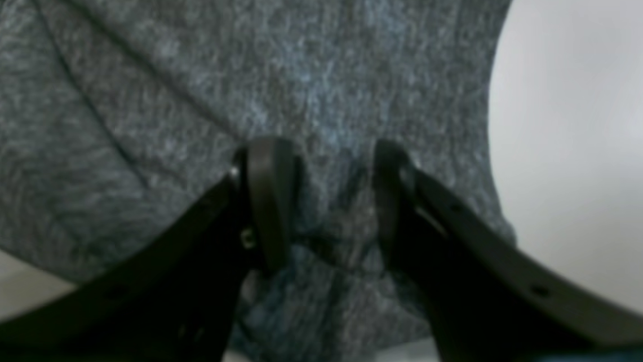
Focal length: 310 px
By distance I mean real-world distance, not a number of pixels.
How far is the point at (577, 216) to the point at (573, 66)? About 5.5 centimetres
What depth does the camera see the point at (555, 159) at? About 10.9 centimetres
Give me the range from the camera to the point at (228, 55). About 11.5 centimetres
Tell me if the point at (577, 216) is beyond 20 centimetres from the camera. No
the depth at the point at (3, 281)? About 11.3 centimetres
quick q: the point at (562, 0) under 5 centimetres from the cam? No
